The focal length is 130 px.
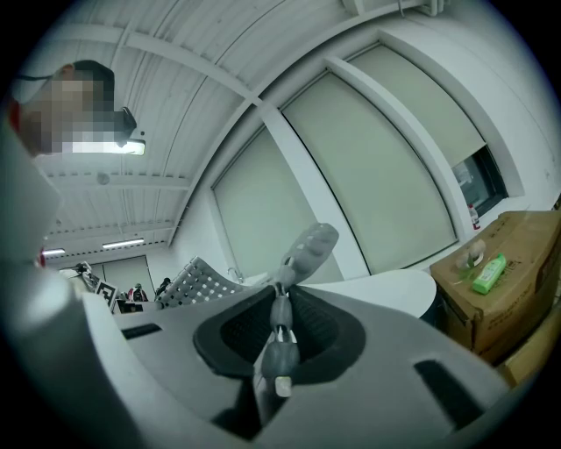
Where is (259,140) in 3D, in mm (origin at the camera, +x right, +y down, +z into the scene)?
(-295, -1060, 1576)

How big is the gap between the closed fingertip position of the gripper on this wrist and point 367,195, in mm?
1115

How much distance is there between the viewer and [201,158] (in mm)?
1897

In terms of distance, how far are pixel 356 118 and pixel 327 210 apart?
888mm

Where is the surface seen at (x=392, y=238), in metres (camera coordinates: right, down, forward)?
(0.863, 0.135, 0.844)

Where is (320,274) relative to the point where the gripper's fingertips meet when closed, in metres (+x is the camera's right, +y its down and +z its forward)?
(0.393, 0.474, 1.114)

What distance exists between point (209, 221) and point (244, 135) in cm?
146.1

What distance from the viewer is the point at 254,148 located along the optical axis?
63.81 inches

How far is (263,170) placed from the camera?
5.098 feet

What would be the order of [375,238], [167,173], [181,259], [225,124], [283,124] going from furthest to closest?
[181,259] → [167,173] → [225,124] → [283,124] → [375,238]

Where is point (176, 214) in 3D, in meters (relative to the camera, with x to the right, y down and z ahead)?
(-2.776, -0.168, 2.955)

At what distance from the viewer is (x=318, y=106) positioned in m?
1.077

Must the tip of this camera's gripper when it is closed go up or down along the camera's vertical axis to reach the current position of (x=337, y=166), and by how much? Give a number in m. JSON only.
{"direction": "up", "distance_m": 0.531}

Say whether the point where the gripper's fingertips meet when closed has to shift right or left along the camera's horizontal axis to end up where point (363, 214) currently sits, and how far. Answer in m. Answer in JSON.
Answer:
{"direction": "right", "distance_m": 0.670}

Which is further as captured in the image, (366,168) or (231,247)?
(231,247)

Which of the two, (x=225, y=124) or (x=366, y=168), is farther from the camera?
(x=225, y=124)

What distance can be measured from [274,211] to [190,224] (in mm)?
2300

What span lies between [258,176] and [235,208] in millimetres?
612

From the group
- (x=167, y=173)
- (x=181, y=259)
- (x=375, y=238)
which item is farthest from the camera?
(x=181, y=259)

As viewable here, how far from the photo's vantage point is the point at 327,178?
43.83 inches

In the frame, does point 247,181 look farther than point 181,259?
No

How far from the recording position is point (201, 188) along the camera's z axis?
7.293 feet

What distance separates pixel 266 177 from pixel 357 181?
0.990 metres

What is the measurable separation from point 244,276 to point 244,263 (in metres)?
0.234

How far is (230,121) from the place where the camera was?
1391mm

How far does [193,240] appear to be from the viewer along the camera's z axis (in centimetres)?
262.0

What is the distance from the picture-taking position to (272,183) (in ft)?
4.882
